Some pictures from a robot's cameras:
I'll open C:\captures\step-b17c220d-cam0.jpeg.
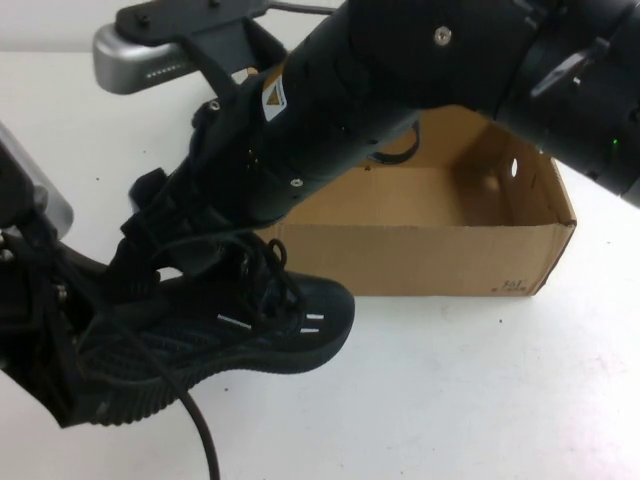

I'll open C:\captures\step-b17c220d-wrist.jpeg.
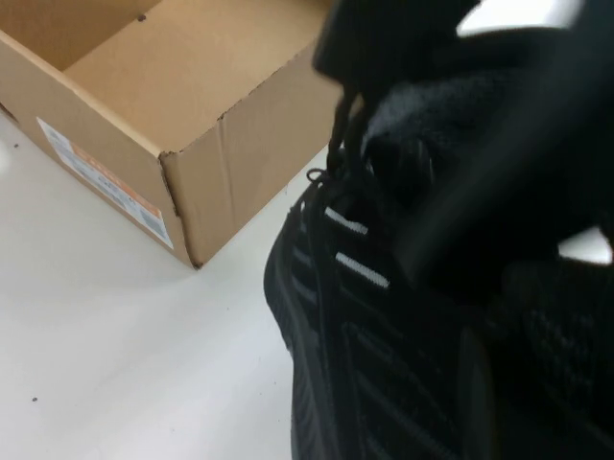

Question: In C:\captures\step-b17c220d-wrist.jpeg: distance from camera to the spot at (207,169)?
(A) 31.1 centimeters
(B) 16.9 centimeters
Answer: A

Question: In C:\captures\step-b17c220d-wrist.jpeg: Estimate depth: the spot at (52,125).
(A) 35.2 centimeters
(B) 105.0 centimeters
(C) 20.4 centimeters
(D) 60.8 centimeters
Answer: A

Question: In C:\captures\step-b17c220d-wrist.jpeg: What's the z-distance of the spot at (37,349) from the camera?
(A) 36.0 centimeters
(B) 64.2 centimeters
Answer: A

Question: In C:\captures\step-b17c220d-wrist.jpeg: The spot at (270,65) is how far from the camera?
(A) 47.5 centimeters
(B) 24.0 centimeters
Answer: A

